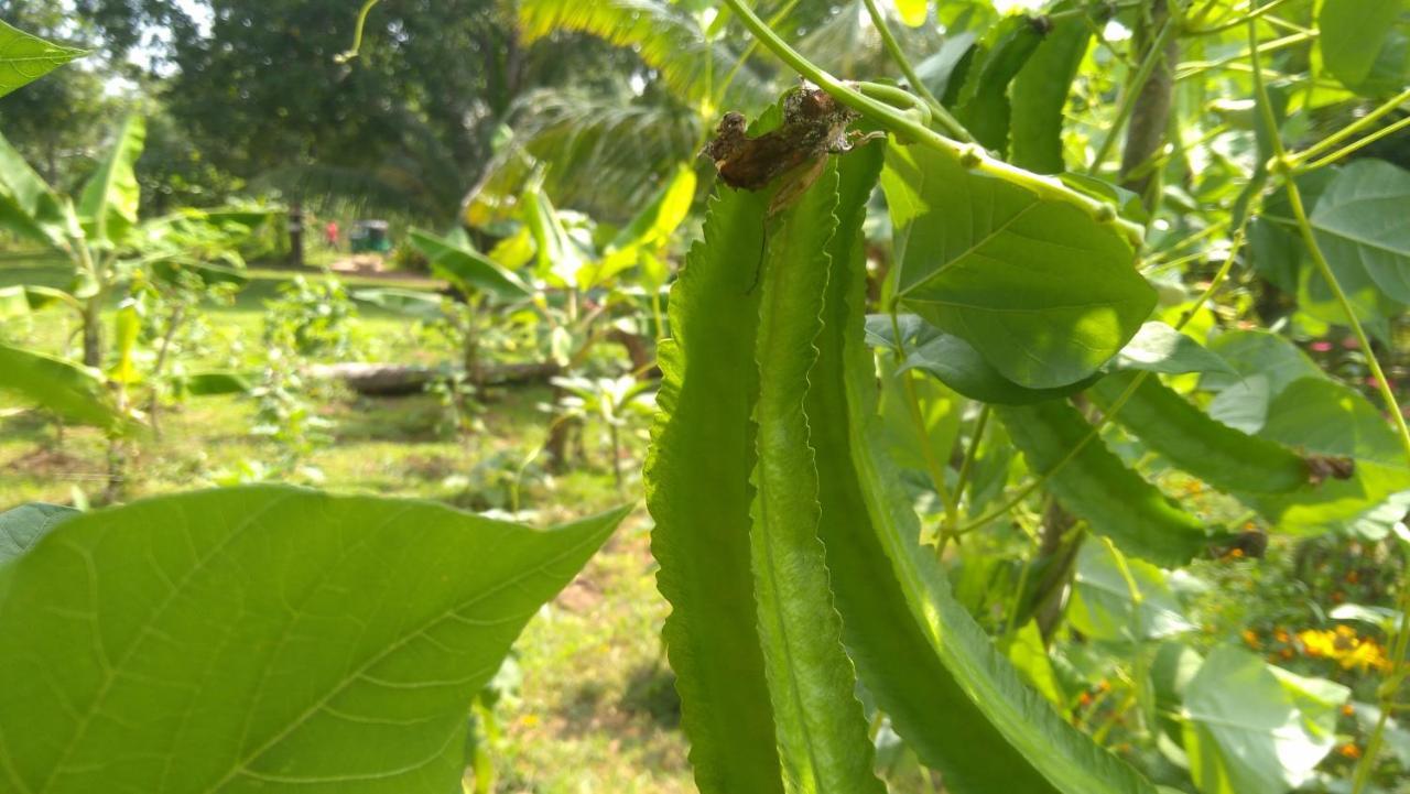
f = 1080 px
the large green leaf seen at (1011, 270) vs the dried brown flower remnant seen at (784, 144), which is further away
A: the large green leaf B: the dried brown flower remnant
A
